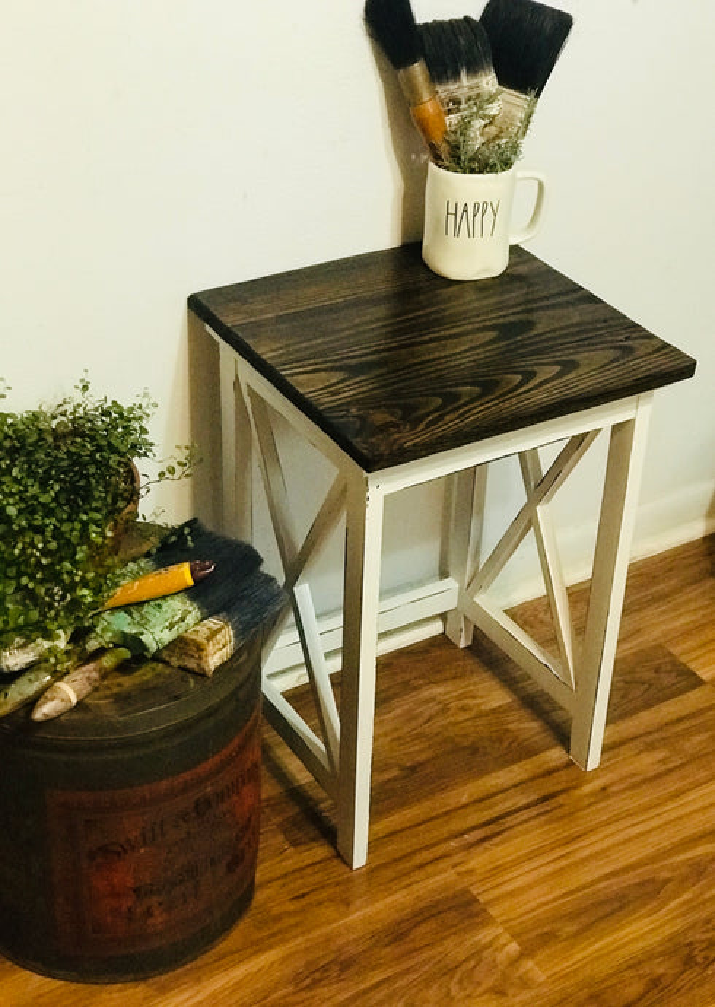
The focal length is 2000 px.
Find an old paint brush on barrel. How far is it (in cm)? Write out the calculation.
Location: (161, 583)
Endpoints: (102, 606), (215, 564)
Span in pixels = sqrt((215 - 102)^2 + (606 - 564)^2) = 121 px
Actual span ≈ 11.0 cm
Distance from the camera = focal length * actual span / span in pixels = 2000 * 11.0 / 121 = 181.8 cm
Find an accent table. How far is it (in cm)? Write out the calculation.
Location: (425, 423)
Endpoints: (364, 861), (416, 244)
Span in pixels = sqrt((416 - 364)^2 + (861 - 244)^2) = 619 px
Actual span ≈ 60.7 cm
Distance from the camera = focal length * actual span / span in pixels = 2000 * 60.7 / 619 = 196.1 cm
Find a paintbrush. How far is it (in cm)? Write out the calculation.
Location: (461, 72)
Endpoints: (445, 21), (477, 142)
Span in pixels = sqrt((477 - 445)^2 + (142 - 21)^2) = 125 px
Actual span ≈ 12.3 cm
Distance from the camera = focal length * actual span / span in pixels = 2000 * 12.3 / 125 = 196.8 cm
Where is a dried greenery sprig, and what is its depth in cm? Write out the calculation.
Location: (483, 139)
Endpoints: (439, 165), (536, 101)
Span in pixels = sqrt((536 - 439)^2 + (165 - 101)^2) = 116 px
Actual span ≈ 11.4 cm
Distance from the camera = focal length * actual span / span in pixels = 2000 * 11.4 / 116 = 196.6 cm
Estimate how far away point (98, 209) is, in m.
1.896
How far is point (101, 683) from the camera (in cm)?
180.6
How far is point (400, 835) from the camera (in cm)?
212.1
